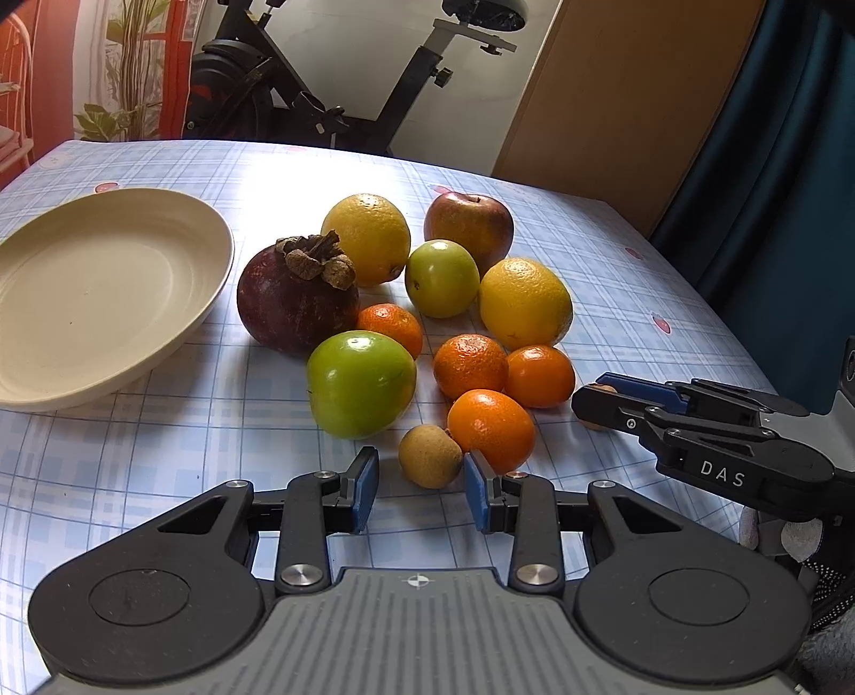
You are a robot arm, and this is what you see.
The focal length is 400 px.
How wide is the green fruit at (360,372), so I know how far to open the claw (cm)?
4.4 cm
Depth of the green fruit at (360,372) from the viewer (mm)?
149 mm
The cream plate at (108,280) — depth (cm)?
18.7 cm
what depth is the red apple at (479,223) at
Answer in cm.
26.0 cm
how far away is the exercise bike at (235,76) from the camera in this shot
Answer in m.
0.838 m
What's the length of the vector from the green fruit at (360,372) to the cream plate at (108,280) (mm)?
187 mm
